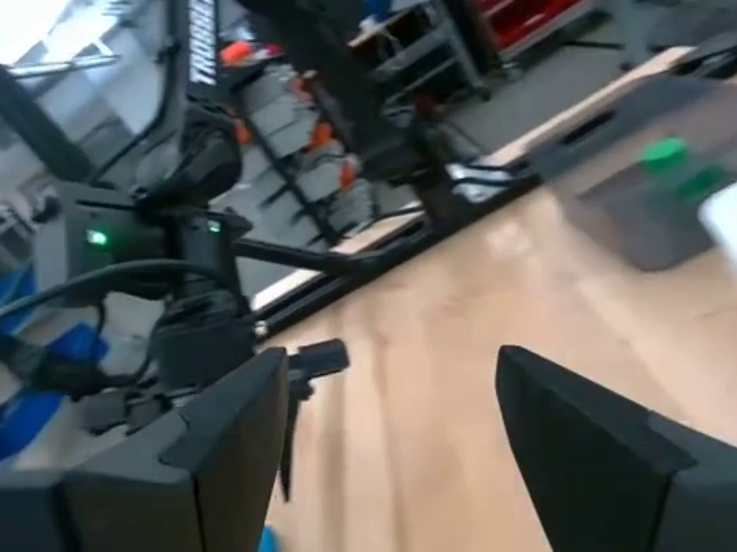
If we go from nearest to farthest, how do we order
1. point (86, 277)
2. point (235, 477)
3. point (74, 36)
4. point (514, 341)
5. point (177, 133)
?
point (235, 477)
point (86, 277)
point (177, 133)
point (514, 341)
point (74, 36)

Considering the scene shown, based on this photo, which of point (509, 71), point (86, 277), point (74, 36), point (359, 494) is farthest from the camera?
point (74, 36)

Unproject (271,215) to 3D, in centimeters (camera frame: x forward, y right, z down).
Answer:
(257.4, -50.1, -31.3)

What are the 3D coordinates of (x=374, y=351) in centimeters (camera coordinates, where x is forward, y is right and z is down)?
(52.6, 0.6, 7.8)

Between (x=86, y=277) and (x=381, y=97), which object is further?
(x=381, y=97)

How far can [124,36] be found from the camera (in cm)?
418.1

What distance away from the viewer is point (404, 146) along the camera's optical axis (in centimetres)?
58.2

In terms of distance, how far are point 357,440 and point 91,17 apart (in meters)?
4.790

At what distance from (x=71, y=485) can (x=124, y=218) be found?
0.311 meters

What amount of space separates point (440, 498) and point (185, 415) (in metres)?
0.310

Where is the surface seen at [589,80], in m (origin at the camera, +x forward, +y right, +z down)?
(2.869, 1.224, -1.089)

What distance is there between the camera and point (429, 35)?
3502 mm

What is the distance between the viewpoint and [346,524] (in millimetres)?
366

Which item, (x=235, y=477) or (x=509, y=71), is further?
(x=509, y=71)

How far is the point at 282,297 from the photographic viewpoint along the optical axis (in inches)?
28.13

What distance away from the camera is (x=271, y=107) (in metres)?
2.403

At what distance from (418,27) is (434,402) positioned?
360.2 centimetres

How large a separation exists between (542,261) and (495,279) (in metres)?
0.047

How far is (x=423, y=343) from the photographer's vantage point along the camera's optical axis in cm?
49.2

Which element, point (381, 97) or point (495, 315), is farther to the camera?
point (381, 97)

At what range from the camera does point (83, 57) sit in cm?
402.8

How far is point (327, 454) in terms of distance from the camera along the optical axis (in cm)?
43.8

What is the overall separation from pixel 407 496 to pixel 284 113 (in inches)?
91.70
